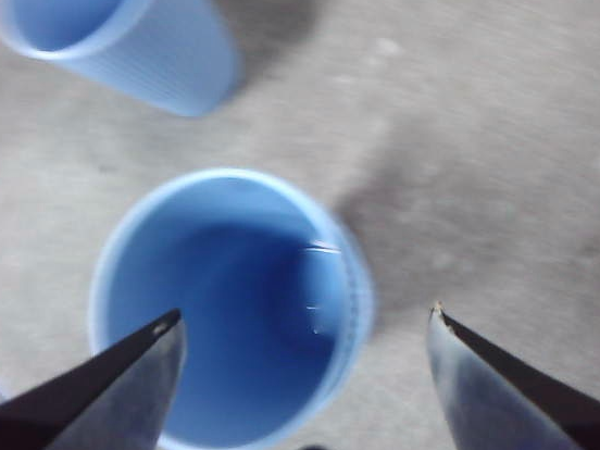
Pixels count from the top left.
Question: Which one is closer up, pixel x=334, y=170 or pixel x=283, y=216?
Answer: pixel x=283, y=216

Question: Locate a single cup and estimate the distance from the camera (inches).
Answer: x=113, y=35, 8 in

